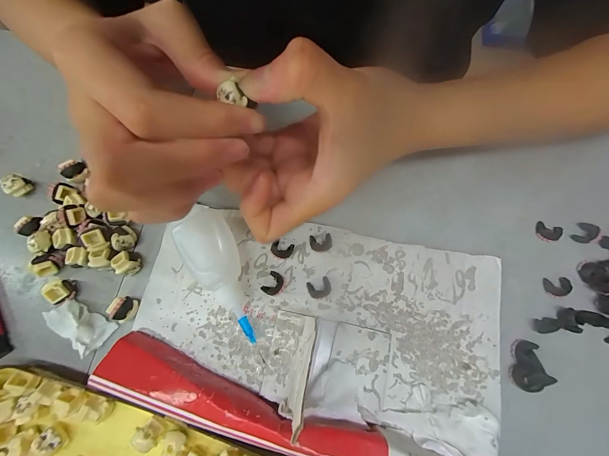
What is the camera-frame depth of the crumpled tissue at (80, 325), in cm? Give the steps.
Edge pixels: (55, 306), (99, 348)
True size across the view ≈ 4.0 cm
Size in the image = √((99 − 55)² + (348 − 306)²) = 61 px
Focal length ≈ 270 px
Depth = focal length × true size ÷ size in the image = 270 × 4.0 ÷ 61 = 17.7 cm
